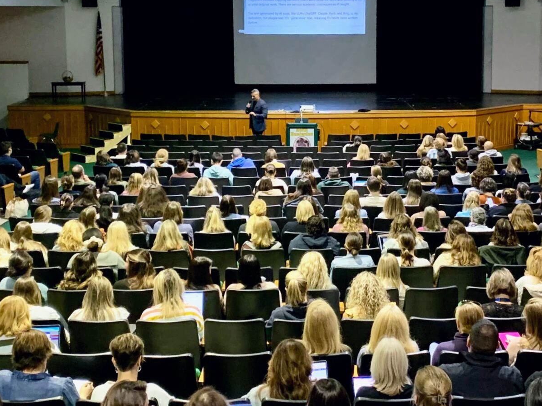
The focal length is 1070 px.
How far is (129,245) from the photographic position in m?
8.68

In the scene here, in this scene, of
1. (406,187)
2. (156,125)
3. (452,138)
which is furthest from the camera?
(156,125)

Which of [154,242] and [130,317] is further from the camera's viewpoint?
[154,242]

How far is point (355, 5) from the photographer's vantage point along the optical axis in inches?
925

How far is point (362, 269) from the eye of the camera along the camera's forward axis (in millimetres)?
8035

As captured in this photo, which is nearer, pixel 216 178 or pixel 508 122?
pixel 216 178

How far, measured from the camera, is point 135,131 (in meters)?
20.2

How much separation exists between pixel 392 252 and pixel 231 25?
55.4ft

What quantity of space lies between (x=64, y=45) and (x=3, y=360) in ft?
61.1

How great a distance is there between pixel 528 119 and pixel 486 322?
16.6m

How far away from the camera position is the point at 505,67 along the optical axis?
24.0 m

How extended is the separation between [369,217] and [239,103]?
11.1 metres

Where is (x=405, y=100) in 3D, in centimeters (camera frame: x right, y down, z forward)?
(277, -213, 2199)

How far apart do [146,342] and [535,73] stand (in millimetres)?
18973

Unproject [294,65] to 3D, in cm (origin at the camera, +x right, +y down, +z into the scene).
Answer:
(56, -314, 2451)

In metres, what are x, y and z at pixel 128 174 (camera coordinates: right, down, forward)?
(-1.88, -0.37, 14.28)

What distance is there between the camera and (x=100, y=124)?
21.5 m

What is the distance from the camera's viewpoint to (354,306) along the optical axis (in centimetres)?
660

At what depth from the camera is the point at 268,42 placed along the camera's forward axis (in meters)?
24.4

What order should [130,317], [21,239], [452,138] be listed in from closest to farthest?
[130,317] < [21,239] < [452,138]

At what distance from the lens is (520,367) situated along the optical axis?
5687mm

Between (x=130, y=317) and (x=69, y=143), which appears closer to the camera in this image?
(x=130, y=317)

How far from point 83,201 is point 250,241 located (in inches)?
82.9
